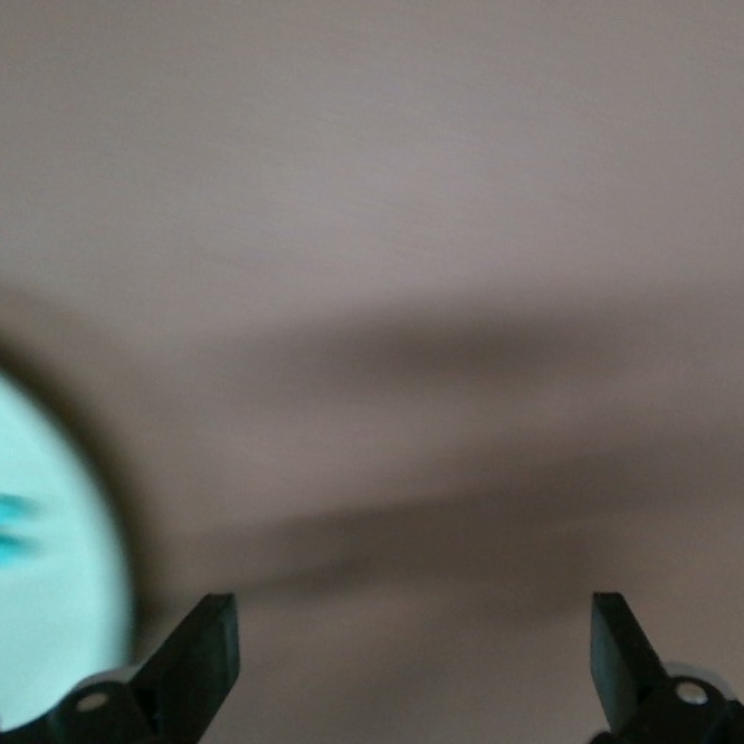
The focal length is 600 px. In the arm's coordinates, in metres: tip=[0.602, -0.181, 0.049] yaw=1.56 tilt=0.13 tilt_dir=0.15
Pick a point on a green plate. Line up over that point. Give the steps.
Green plate: at (47, 512)
Going straight down, the gripper lands at: (422, 514)
Gap right in the image: about -0.131 m
Gap up in the image: about 0.009 m
Image right, in the arm's axes = (cos(yaw), sin(yaw)) = (cos(1.56), sin(1.56)) = (0.011, 1.000)
Image up, in the arm's axes = (-sin(yaw), cos(yaw)) = (-1.000, 0.011)
Move = gap right * image right + gap up * image up = -0.131 * (0.011, 1.000) + 0.009 * (-1.000, 0.011) = (-0.010, -0.131) m
Target = tip + move = (0.602, -0.181) + (-0.010, -0.131) = (0.592, -0.312) m
Distance to move = sqrt((-0.010)^2 + (-0.131)^2) = 0.131 m
Already lined up (within 0.02 m)? 0.131 >= 0.02, so no
